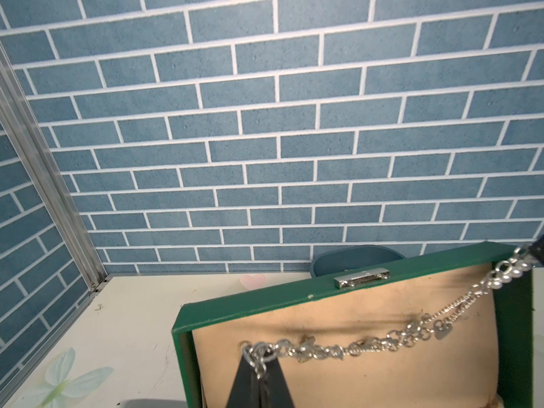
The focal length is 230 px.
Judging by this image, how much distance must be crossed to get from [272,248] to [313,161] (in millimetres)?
185

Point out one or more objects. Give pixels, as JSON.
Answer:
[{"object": "jewelry chain", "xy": [363, 344]}]

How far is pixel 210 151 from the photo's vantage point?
39.7cm

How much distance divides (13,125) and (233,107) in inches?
14.29

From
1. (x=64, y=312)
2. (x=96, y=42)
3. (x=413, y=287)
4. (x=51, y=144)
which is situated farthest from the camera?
(x=64, y=312)

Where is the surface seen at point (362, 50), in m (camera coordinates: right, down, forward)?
(0.123, -0.198, 0.337)

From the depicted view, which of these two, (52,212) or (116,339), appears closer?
(116,339)

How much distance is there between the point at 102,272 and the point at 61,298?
86 millimetres

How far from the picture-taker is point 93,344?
342 mm

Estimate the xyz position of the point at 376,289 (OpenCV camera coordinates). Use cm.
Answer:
(6.3, 4.9, 14.0)

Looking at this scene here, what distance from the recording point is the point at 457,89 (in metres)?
0.37

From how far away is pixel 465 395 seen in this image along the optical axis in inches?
6.36

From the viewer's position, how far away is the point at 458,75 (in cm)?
35.9

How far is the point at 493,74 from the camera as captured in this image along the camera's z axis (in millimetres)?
362

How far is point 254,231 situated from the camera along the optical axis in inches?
18.09

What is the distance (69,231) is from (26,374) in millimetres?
236

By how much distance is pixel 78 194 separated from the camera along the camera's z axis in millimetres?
442

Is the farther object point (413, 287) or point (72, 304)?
point (72, 304)
